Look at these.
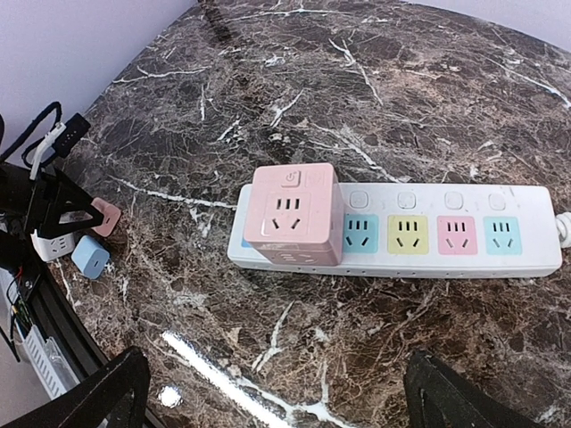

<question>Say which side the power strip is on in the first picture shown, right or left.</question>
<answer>right</answer>
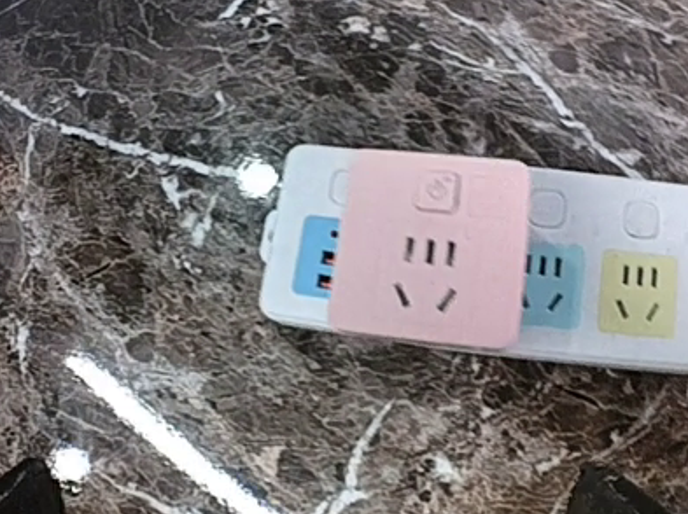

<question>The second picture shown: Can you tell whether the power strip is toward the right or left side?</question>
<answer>right</answer>
